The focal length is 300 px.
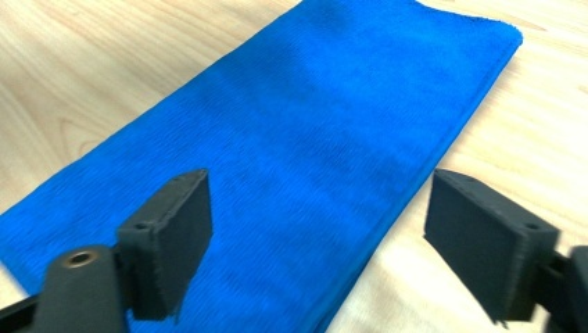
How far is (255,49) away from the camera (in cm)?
20.7

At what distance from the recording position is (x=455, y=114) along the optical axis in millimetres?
179

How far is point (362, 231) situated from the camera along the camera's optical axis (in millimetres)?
142

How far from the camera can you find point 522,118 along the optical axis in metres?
0.182

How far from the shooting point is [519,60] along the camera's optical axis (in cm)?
21.1

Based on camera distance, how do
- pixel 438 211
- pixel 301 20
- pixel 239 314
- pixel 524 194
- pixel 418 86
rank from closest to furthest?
pixel 438 211 < pixel 239 314 < pixel 524 194 < pixel 418 86 < pixel 301 20

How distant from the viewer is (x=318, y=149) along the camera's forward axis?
0.166 m

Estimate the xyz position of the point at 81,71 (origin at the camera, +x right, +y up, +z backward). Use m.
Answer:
(-0.157, 0.070, -0.221)

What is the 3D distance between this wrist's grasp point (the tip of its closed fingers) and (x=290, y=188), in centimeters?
4.3

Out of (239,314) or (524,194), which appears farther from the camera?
(524,194)

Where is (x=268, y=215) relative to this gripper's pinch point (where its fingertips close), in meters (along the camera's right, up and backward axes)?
(-0.021, -0.018, -0.034)

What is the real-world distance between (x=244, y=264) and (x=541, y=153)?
0.564 feet

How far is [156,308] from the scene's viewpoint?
0.067 m

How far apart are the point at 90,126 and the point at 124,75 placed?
4.9 centimetres

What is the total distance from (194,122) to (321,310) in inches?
4.77

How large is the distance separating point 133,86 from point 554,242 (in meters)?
0.233

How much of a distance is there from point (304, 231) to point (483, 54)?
17.1 centimetres

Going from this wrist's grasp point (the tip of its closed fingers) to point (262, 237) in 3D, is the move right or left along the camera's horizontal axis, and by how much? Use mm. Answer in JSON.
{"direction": "left", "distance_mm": 23}

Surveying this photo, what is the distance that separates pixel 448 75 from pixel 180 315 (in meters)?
0.204

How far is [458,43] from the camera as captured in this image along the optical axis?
0.209 m

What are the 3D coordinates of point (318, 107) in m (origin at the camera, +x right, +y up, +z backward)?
(0.015, 0.036, -0.183)

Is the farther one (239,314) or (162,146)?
(162,146)

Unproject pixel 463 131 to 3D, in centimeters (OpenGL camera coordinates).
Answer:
(10.1, 2.1, -17.8)

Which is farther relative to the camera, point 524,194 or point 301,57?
point 301,57

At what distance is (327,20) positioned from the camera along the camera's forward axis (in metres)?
0.227

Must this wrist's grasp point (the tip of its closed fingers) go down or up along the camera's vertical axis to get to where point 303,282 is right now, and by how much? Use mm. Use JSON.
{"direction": "down", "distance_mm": 44}

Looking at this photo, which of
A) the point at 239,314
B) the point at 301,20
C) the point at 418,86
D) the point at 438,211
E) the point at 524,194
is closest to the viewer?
the point at 438,211
